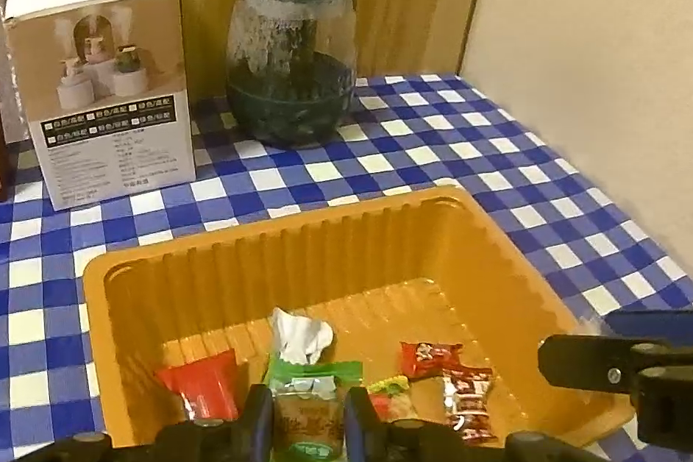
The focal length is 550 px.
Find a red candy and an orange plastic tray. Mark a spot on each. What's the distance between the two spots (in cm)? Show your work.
Red candy: pixel (421, 359), depth: about 34.3 cm
Orange plastic tray: pixel (417, 266), depth: about 41.0 cm
Gap in the image plane: about 6.0 cm
Depth gap = 41.0 - 34.3 = 6.7 cm
Distance = sqrt(gap in the image plane^2 + depth gap^2) = sqrt(6.0^2 + 6.7^2) = 9.0 cm
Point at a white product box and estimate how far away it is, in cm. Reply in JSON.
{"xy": [94, 34], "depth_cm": 35.3}
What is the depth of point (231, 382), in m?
0.313
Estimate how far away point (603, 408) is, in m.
0.274
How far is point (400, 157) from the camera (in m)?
0.537
